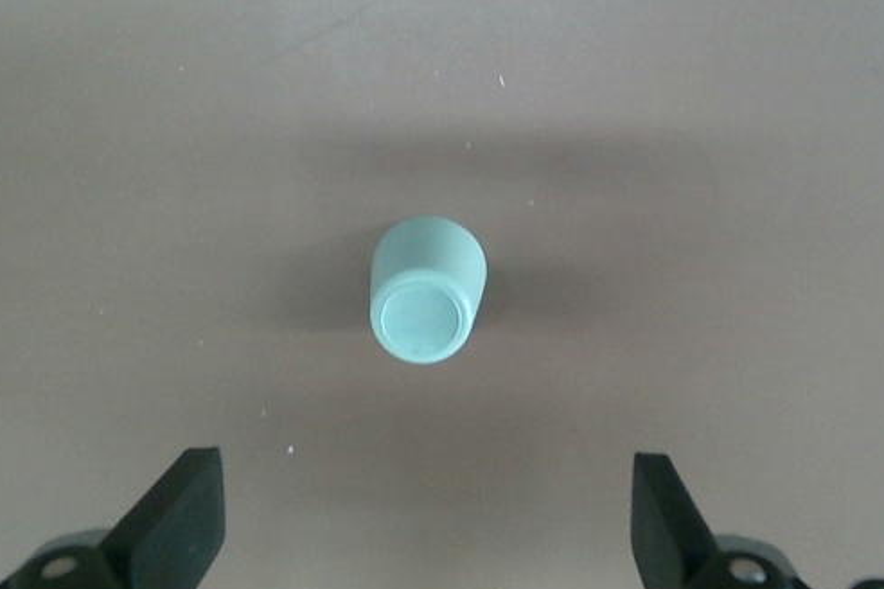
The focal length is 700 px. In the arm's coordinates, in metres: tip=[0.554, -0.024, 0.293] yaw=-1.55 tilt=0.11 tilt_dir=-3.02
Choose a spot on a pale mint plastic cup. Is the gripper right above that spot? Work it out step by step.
Pale mint plastic cup: pixel (430, 266)
Spot straight below the gripper: (454, 206)
Gap right in the image ≈ -0.012 m
Gap up in the image ≈ -0.019 m
Image right, in the arm's axes = (cos(yaw), sin(yaw)) = (cos(-1.55), sin(-1.55)) = (0.021, -1.000)
Image up, in the arm's axes = (-sin(yaw), cos(yaw)) = (1.000, 0.021)
Move = gap right · image right + gap up · image up = -0.012 · (0.021, -1.000) + (-0.019) · (1.000, 0.021) = (-0.019, 0.012) m
Goal = tip + move = (0.554, -0.024) + (-0.019, 0.012) = (0.535, -0.012) m
Distance to move = √((-0.019)² + 0.012²) = 0.022 m
Lined up (within 0.02 m)? 0.022 ≥ 0.02, so no
